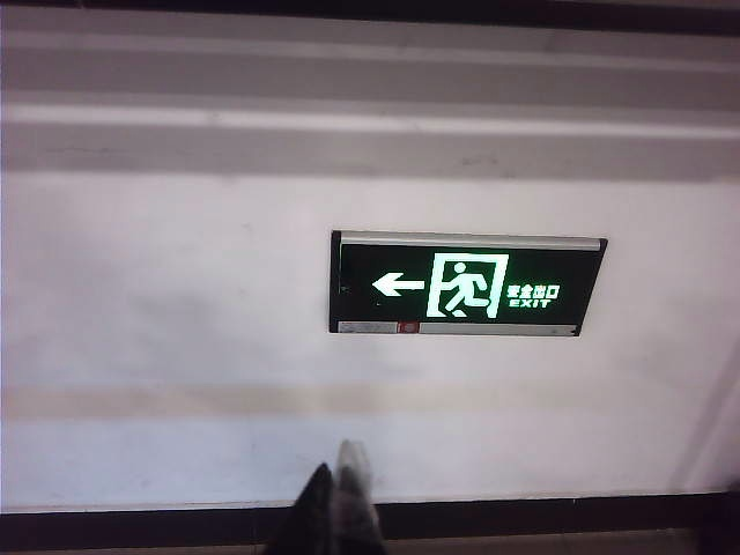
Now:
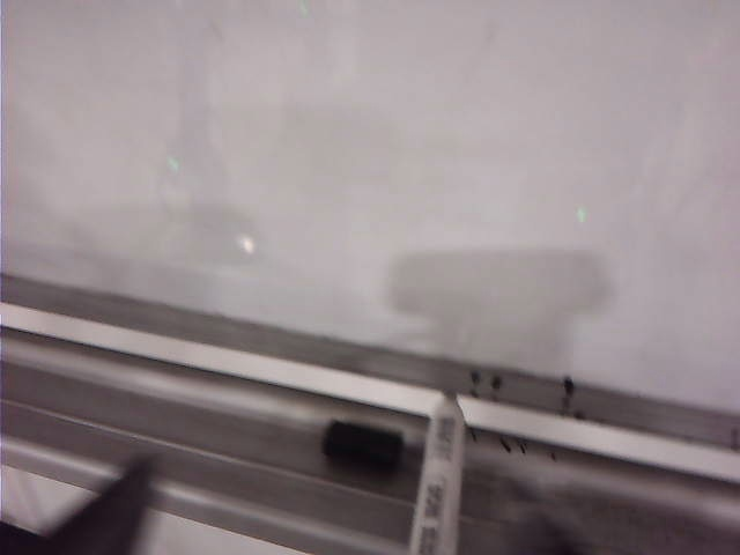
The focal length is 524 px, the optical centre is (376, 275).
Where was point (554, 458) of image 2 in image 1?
out of view
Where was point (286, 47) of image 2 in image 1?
out of view
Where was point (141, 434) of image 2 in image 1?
out of view
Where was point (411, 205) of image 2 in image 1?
out of view
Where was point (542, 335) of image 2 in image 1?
out of view
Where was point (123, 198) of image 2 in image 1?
out of view
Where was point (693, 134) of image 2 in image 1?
out of view
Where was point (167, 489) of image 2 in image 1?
out of view
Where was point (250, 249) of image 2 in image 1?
out of view
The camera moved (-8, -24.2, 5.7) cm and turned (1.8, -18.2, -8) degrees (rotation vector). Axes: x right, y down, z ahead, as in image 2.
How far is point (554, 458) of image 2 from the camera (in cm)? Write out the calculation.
In image 1: out of view, so can't triangulate
Depth by eye ≈ 22.5 cm
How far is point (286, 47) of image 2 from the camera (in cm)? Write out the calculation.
In image 1: out of view, so can't triangulate
Depth by eye ≈ 18.3 cm
